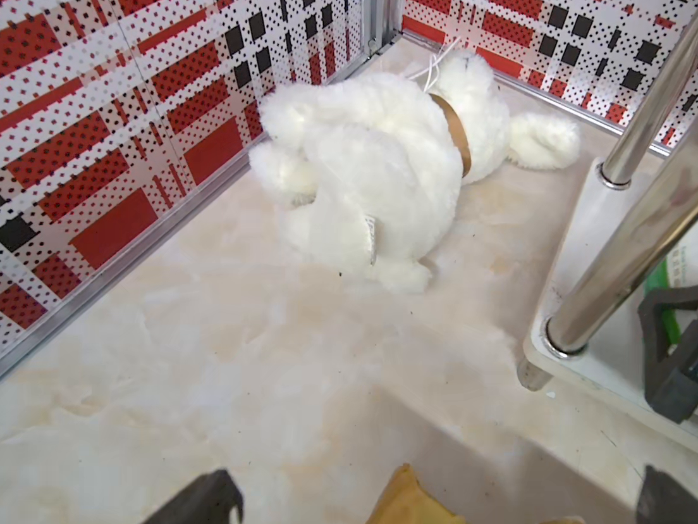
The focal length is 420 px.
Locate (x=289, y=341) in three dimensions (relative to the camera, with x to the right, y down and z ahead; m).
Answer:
(-0.040, 0.055, 0.334)

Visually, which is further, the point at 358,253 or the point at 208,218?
the point at 208,218

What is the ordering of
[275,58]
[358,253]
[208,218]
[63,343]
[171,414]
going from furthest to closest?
[275,58]
[208,218]
[63,343]
[171,414]
[358,253]

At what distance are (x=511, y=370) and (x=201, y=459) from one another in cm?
21.9

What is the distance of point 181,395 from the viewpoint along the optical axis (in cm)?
31.7

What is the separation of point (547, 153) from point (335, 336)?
240 millimetres

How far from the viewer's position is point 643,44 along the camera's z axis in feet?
1.408

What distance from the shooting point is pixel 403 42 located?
1.785 feet

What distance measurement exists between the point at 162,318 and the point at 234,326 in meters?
0.052

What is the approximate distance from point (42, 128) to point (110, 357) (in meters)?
0.153

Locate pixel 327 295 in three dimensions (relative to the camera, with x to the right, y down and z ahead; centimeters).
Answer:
(-1.4, 2.5, 35.2)

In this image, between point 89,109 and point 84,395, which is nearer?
point 84,395

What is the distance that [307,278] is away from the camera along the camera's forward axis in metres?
0.361

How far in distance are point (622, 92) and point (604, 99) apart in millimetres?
22

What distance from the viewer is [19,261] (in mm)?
366

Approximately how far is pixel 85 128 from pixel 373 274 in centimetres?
23.7

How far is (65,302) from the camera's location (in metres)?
0.413

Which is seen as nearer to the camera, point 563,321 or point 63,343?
point 563,321

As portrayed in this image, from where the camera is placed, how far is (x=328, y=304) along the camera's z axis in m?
0.348

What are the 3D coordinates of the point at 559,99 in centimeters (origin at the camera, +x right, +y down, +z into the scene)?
(28.2, -20.4, 52.4)

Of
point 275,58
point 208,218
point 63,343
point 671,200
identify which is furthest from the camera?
point 275,58

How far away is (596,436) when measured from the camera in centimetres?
28.3

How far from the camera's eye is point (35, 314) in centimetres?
39.8
